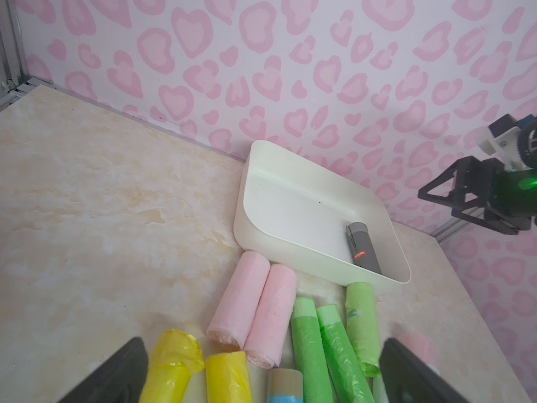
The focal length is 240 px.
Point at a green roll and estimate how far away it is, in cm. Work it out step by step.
Location: (310, 357)
Opposite edges: (296, 364), (325, 360)
Apparent span = sqrt((325 - 296)^2 + (364 - 360)^2) = 29 px
Physical span: about 3.9 cm
Depth = focal length * physical span / apparent span = 240 * 3.9 / 29 = 32.3 cm
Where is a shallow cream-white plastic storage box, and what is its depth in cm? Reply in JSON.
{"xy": [297, 203], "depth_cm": 56.7}
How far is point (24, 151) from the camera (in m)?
0.360
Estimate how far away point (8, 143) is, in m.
0.356
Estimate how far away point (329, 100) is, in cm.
52.6
